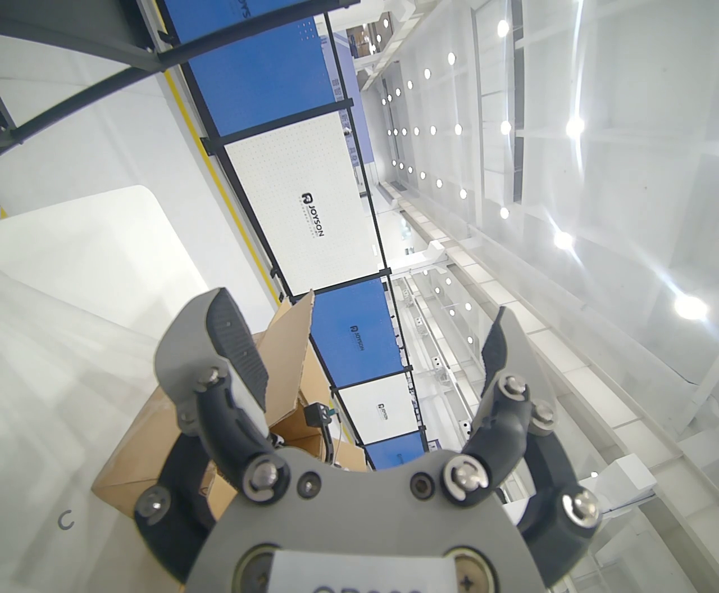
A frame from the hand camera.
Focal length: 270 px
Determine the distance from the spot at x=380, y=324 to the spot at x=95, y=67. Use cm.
approx 283.0 centimetres
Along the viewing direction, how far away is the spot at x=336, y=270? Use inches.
About 106.3 inches.
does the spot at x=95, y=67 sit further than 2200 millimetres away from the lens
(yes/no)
No.
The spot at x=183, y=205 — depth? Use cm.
That's 161.9 centimetres.
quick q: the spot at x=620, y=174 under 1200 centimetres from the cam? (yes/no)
Yes.
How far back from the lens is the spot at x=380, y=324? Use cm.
Close to 310.5 centimetres.
